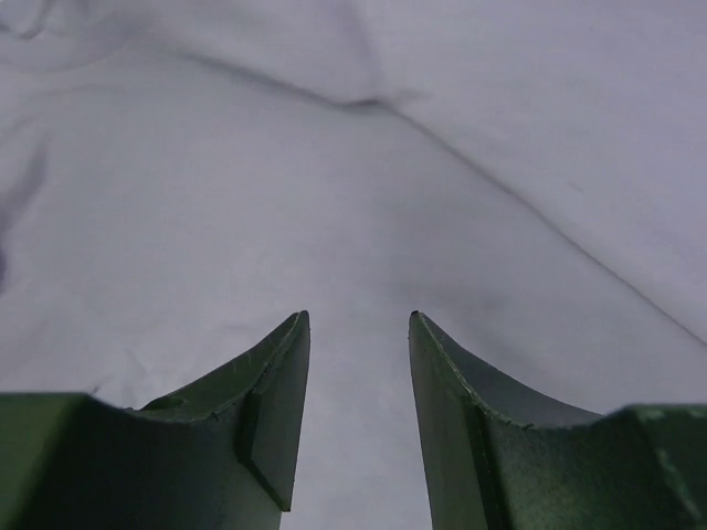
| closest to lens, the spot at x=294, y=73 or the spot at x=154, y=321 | The spot at x=294, y=73 |
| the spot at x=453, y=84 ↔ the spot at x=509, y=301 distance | 10.3 centimeters |
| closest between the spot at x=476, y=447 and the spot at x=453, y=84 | The spot at x=476, y=447 |
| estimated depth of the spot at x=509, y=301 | 20.2 centimeters |
